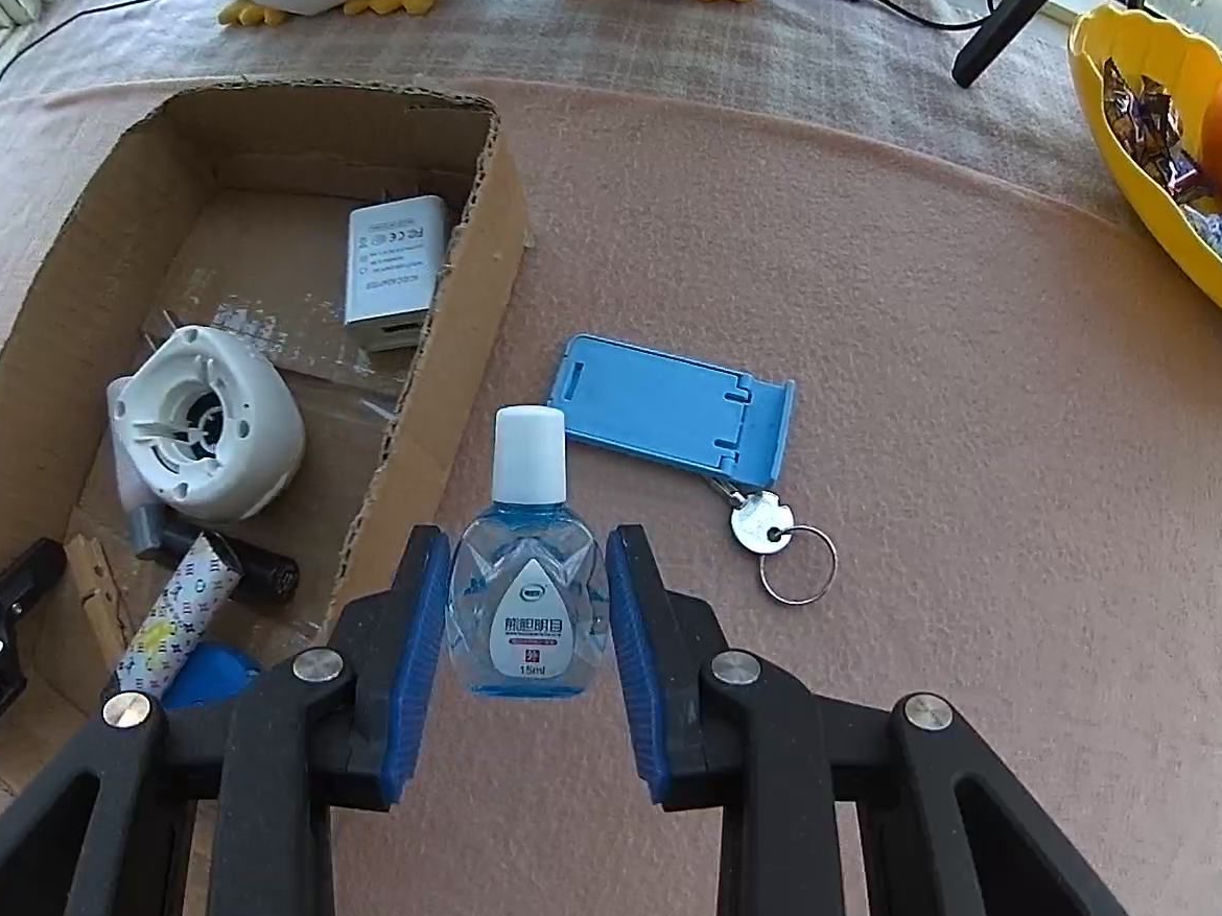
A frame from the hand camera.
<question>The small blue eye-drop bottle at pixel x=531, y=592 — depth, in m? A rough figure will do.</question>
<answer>Around 0.11 meters.</answer>
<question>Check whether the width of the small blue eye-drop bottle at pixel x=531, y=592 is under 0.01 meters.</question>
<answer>no</answer>
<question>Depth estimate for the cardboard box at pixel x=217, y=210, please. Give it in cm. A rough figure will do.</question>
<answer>26 centimeters, roughly.</answer>
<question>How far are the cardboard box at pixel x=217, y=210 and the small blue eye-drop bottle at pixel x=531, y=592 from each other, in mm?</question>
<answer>Straight line: 240 millimeters.</answer>
